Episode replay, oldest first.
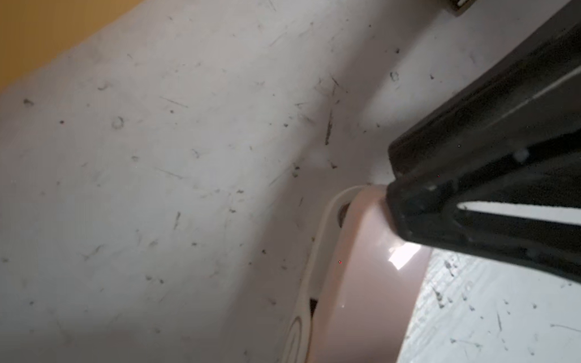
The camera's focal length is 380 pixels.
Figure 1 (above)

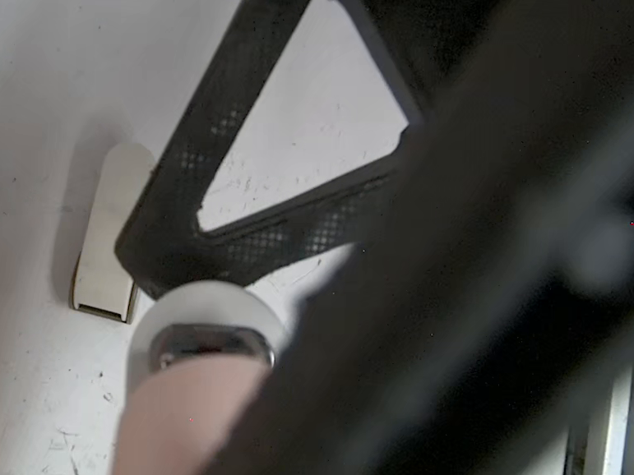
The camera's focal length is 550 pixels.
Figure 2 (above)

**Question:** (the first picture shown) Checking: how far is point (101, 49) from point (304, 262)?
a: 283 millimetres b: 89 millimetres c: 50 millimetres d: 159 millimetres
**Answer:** b

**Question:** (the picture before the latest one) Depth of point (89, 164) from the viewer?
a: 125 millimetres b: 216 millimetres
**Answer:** a

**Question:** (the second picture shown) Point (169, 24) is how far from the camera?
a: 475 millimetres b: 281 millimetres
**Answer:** b

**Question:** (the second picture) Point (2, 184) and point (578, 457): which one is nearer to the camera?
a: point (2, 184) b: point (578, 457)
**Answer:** a

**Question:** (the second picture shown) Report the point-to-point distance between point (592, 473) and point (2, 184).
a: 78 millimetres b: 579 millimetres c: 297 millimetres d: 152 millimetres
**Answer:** c

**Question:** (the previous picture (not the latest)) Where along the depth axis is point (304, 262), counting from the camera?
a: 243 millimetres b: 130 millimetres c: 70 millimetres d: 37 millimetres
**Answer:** b

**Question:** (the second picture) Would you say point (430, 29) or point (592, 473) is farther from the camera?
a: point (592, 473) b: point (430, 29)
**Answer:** a

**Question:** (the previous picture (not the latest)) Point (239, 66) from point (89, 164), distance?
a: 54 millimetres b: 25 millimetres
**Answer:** a

